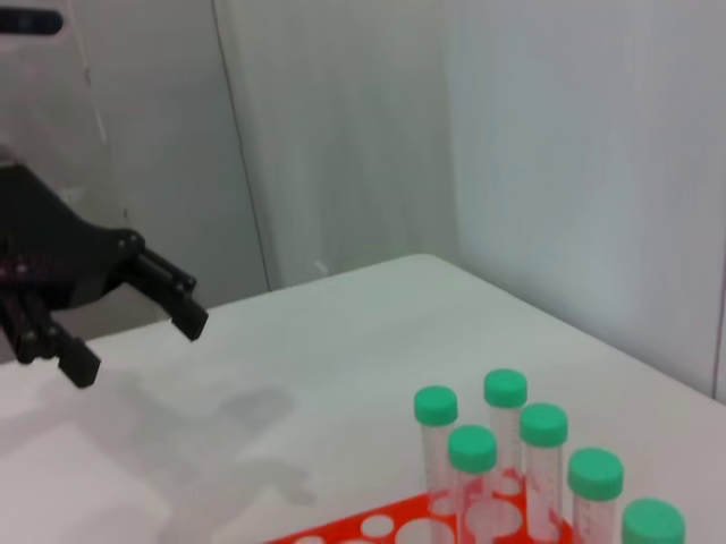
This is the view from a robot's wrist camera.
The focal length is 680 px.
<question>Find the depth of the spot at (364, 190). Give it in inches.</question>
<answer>47 inches.</answer>
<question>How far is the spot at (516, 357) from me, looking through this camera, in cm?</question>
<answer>66 centimeters.</answer>
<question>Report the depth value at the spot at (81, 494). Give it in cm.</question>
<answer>52 centimeters.</answer>
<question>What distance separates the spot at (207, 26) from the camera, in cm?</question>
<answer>170 centimeters.</answer>
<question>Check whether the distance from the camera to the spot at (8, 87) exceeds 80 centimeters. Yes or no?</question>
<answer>Yes.</answer>
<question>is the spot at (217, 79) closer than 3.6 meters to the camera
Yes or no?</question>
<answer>Yes.</answer>
